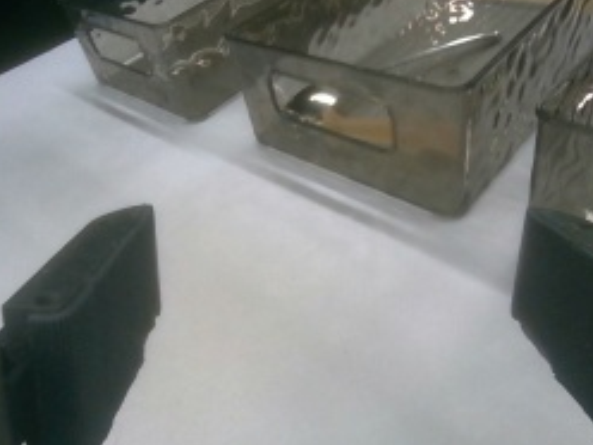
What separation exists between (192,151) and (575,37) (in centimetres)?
24.4

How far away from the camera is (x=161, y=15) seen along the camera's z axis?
1.577 ft

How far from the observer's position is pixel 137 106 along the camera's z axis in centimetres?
41.2

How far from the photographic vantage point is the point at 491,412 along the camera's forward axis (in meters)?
0.193

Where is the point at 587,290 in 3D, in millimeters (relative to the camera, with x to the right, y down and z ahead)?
(44, 10, 80)

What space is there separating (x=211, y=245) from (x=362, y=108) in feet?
0.358

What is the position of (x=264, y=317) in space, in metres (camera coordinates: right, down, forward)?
(-0.015, 0.043, 0.241)

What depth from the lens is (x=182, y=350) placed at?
235mm

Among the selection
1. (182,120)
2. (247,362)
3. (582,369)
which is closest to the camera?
(582,369)

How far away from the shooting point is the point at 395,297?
23.6cm

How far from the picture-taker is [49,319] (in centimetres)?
6.2

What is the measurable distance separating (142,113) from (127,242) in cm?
34.7

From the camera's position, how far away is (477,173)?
254 mm

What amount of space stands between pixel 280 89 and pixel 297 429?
0.609 ft

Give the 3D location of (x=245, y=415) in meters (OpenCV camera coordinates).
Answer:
(-0.020, 0.076, 0.208)

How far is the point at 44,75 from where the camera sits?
0.488m

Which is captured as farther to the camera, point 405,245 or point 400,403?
point 405,245

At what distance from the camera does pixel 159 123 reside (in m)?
0.386

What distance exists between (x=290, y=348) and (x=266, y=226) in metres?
0.080

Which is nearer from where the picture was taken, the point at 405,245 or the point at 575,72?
the point at 575,72

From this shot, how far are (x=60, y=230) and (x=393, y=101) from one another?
21.1 cm

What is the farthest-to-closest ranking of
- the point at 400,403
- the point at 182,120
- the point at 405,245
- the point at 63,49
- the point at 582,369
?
1. the point at 63,49
2. the point at 182,120
3. the point at 405,245
4. the point at 400,403
5. the point at 582,369

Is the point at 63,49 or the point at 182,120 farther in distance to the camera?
the point at 63,49
